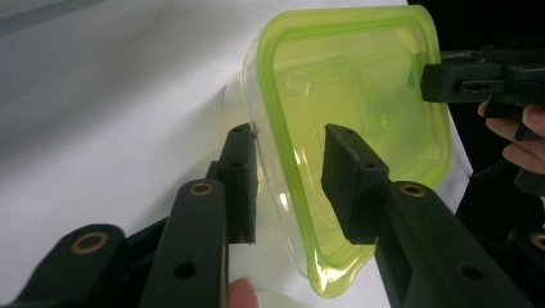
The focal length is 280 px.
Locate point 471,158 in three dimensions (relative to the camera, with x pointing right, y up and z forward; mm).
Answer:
(248, -5, 346)

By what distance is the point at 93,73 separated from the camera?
11.0 centimetres

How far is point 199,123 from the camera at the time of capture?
0.445 ft

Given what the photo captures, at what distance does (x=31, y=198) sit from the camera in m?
0.097

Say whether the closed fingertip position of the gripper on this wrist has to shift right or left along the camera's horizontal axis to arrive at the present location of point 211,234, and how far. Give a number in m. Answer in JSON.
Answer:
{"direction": "left", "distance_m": 0.017}

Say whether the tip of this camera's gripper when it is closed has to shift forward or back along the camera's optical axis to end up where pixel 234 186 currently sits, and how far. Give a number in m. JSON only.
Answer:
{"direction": "back", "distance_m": 0.028}

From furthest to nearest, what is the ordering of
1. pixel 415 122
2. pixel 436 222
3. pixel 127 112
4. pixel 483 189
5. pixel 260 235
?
pixel 483 189, pixel 415 122, pixel 260 235, pixel 127 112, pixel 436 222

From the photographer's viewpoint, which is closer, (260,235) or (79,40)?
(79,40)

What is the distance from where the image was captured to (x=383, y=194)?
78 millimetres

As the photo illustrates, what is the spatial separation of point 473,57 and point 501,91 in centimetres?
3.0

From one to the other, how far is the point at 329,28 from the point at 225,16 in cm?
5.8

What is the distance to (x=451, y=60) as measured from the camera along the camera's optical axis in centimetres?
17.5

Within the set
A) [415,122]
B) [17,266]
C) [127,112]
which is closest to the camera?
[17,266]

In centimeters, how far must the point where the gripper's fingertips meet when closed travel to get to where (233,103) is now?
5.2

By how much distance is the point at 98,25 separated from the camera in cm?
11.2

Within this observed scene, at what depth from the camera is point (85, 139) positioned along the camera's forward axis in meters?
0.107

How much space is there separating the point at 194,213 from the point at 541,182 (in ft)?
0.830

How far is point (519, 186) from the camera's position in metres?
0.213

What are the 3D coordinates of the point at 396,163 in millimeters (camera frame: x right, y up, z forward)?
(83, -6, 185)

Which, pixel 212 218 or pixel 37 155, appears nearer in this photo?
pixel 212 218

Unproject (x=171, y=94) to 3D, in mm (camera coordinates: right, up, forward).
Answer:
(-47, 28, 128)

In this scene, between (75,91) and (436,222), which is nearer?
(436,222)

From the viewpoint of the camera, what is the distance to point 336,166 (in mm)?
96

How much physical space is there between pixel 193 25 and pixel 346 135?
9.5 centimetres

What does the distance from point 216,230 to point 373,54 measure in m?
0.152

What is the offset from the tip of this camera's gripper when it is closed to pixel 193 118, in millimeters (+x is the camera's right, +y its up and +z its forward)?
(-43, 12, 26)

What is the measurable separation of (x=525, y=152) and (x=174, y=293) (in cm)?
24.7
